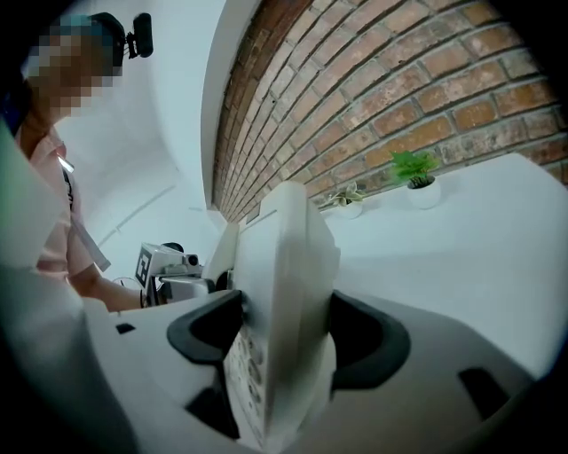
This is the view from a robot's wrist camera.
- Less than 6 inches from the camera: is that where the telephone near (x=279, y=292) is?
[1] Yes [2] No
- 1
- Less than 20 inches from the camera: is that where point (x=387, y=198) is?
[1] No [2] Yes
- 2
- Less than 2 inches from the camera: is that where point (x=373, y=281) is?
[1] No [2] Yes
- 1
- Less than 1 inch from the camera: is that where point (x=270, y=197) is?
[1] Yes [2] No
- 2
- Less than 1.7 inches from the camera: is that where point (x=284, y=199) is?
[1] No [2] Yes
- 1
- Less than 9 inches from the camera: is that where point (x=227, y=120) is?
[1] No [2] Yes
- 1
